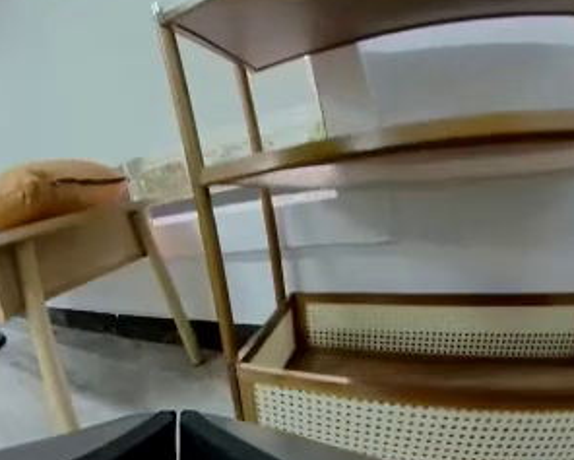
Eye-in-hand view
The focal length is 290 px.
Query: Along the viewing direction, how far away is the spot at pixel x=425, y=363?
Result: 58.5 cm.
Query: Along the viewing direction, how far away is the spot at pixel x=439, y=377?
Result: 53.8 cm.
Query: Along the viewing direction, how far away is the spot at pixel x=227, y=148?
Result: 85.6 cm.
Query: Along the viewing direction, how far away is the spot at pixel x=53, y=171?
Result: 35.1 cm.
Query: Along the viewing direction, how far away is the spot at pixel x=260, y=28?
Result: 40.9 cm.
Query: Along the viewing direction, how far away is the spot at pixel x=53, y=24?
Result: 90.1 cm.
